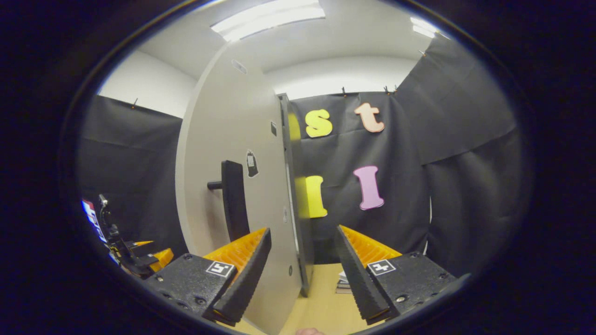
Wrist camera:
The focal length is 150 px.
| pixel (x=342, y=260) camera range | 11.0 cm |
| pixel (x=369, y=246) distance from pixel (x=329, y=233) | 102.1 cm |
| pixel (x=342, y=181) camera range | 110.5 cm |
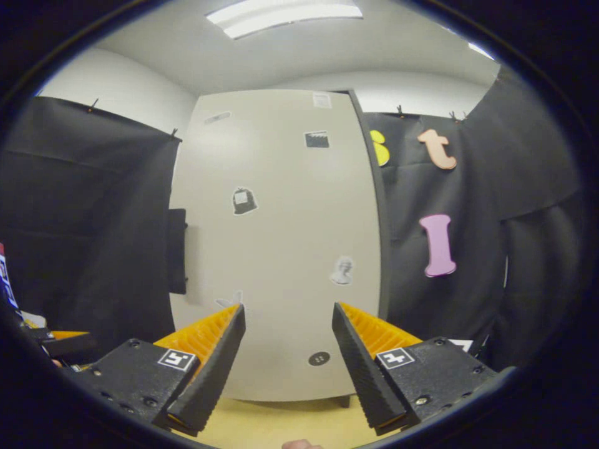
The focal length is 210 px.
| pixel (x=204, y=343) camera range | 8.6 cm |
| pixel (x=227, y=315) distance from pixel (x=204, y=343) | 4.3 cm |
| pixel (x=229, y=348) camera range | 9.8 cm |
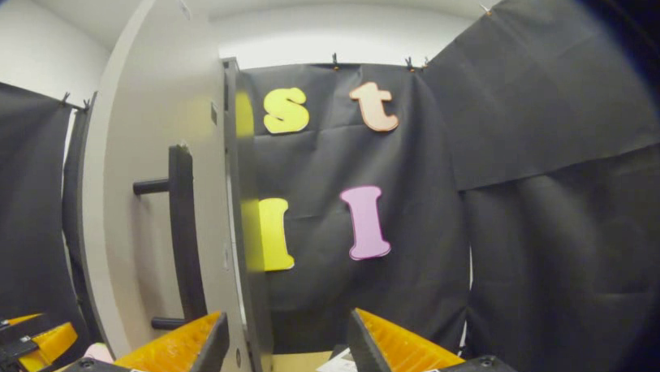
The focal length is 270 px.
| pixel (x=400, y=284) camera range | 106.9 cm |
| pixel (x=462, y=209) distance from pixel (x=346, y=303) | 78.0 cm |
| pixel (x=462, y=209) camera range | 122.1 cm |
